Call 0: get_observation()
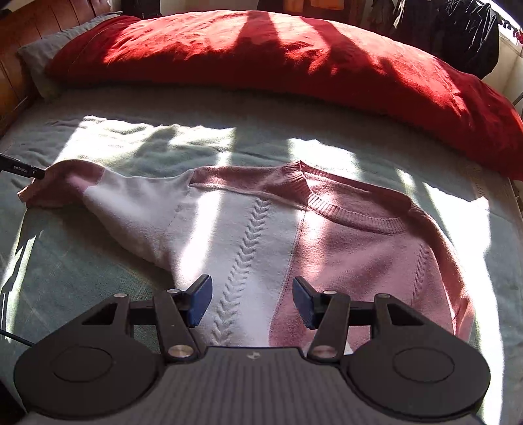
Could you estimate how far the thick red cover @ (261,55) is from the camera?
Somewhere near 451 millimeters.
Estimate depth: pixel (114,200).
332 millimeters or so.
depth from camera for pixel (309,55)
The depth is 438 millimeters.
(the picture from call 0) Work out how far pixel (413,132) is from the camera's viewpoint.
451 millimeters, roughly.
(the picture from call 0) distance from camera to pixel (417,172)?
Roughly 386 millimeters.
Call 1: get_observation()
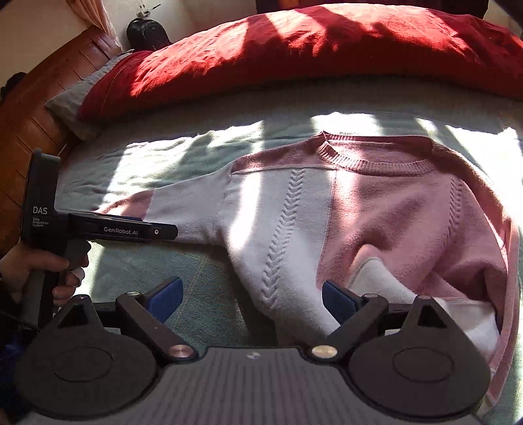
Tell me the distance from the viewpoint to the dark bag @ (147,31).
Its depth is about 1191 millimeters.
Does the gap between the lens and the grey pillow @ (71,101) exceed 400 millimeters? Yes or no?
yes
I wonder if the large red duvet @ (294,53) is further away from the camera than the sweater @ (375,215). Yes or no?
yes
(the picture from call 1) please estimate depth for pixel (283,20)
It's about 563 millimeters away.
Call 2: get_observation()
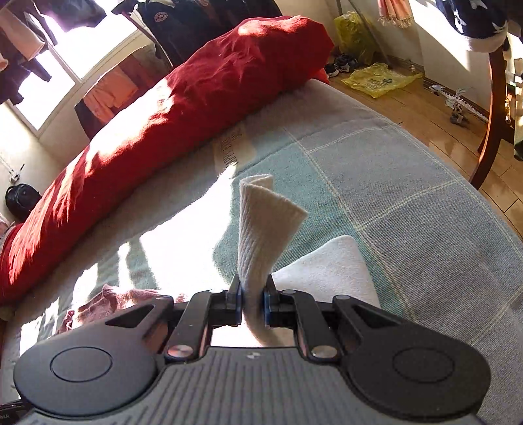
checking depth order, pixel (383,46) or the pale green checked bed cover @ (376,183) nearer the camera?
the pale green checked bed cover @ (376,183)
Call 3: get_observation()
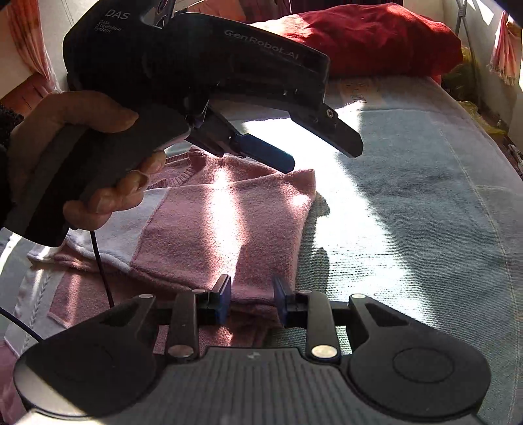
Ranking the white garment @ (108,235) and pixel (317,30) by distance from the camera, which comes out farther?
It's pixel (317,30).
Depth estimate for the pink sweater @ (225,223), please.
I'd say 236 millimeters.
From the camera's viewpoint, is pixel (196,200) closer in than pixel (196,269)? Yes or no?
no
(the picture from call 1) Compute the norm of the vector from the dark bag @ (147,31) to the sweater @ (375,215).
Somewhere around 1880 millimeters.
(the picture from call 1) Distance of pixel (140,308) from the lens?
I'd say 78 millimeters.
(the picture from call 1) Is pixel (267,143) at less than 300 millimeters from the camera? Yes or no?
no
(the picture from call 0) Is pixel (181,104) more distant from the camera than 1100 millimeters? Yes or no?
no
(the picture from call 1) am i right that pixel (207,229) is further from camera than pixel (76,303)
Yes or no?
yes
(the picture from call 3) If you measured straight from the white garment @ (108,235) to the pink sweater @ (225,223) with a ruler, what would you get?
160 millimeters
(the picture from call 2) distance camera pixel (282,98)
Looks like 464 millimeters.
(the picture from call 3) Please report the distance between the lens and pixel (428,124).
Maybe 280 millimeters.
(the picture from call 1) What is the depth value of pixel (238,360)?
Its depth is about 54 millimeters.
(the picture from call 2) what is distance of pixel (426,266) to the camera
Somewhere near 163 millimeters.
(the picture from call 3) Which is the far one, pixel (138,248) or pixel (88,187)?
Pixel (138,248), it's more distant.
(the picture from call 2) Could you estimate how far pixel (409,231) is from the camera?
Pixel (409,231) sits about 188 millimeters away.
